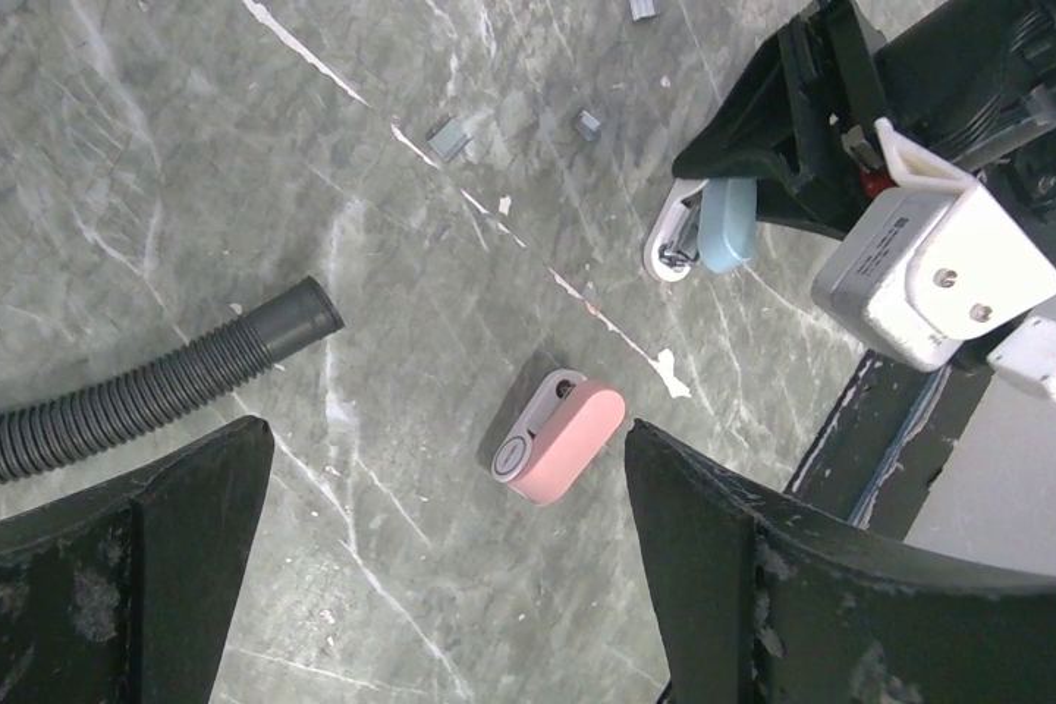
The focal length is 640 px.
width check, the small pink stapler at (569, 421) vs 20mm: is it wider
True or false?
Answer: True.
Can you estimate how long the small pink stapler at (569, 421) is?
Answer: About 61mm.
